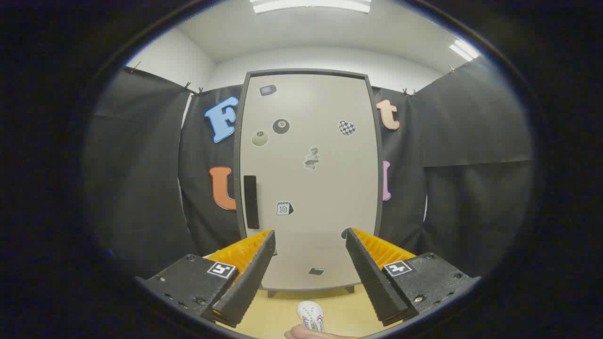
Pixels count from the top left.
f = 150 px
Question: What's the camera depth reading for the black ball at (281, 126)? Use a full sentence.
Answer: Seen from the camera, the black ball at (281, 126) lies at a depth of 36cm.

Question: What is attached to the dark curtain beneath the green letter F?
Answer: An orange letter; the F is blue.

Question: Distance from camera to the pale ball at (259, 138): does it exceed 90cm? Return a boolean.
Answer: false

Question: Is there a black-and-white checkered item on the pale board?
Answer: Yes, a checkered item is on the pale board.

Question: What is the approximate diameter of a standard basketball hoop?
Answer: About 46 centimetres (18 inches).

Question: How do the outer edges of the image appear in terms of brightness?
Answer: Very dark, with heavy vignetting.

